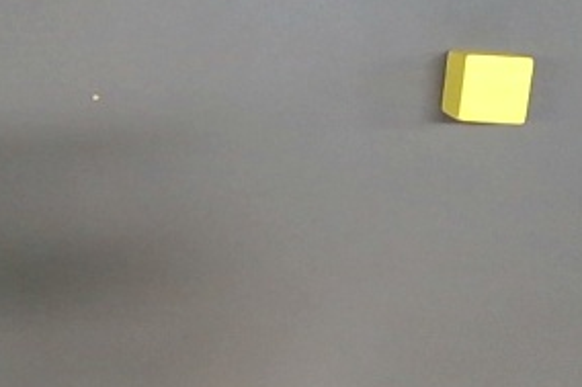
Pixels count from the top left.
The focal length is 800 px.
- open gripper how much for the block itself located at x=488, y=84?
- 2.4 in
